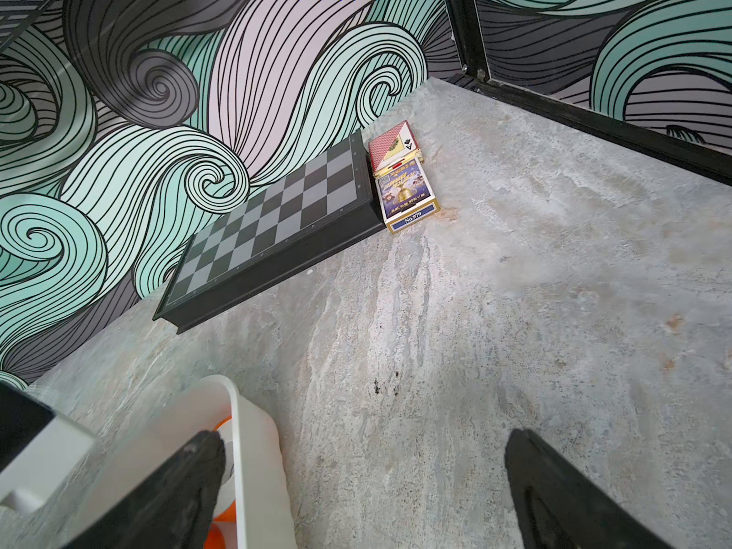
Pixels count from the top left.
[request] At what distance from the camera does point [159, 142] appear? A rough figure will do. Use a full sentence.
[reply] Measured from the camera, point [159, 142] is 20 inches away.
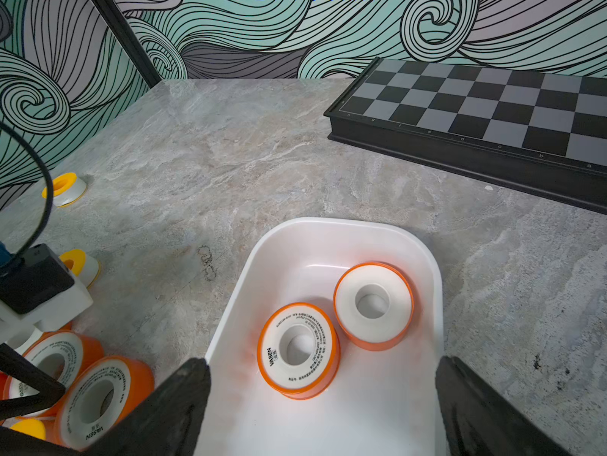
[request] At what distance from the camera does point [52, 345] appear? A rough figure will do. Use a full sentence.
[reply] Measured from the camera, point [52, 345] is 12 inches away.
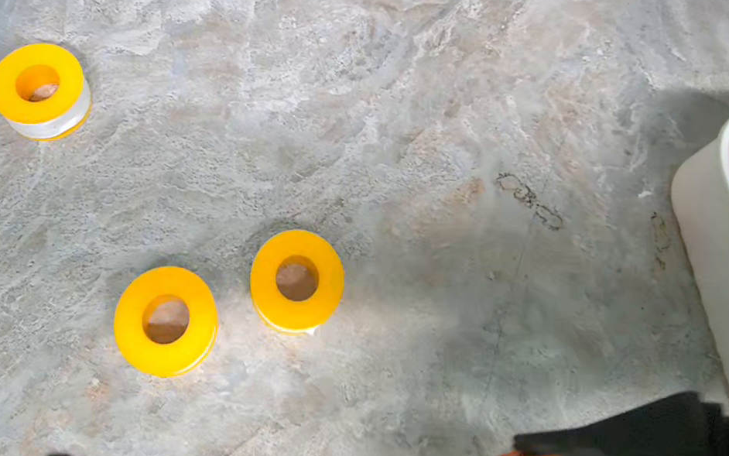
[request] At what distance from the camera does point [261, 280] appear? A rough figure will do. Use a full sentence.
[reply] Measured from the camera, point [261, 280] is 13 inches away.
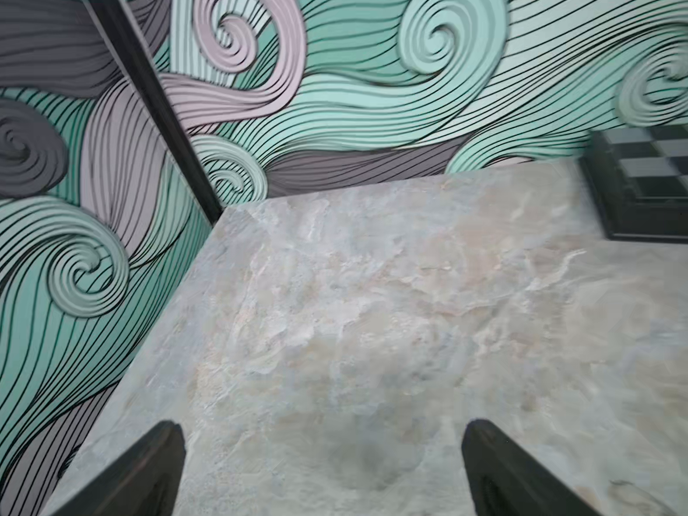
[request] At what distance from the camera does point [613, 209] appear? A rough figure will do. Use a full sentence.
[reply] Measured from the camera, point [613, 209] is 14 inches away.
